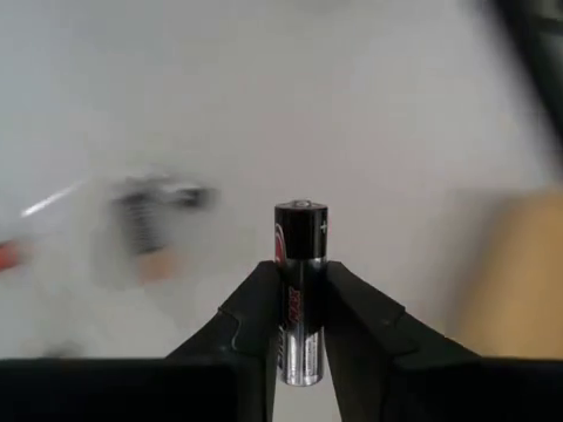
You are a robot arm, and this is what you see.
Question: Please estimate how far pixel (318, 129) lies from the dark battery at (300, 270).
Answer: 0.161 m

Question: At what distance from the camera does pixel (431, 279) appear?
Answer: 0.264 m

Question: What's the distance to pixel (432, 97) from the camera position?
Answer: 0.266 m

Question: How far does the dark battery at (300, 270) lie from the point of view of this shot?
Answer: 0.096 m

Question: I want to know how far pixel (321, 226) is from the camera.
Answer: 0.097 m

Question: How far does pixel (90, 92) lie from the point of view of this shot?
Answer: 0.204 m

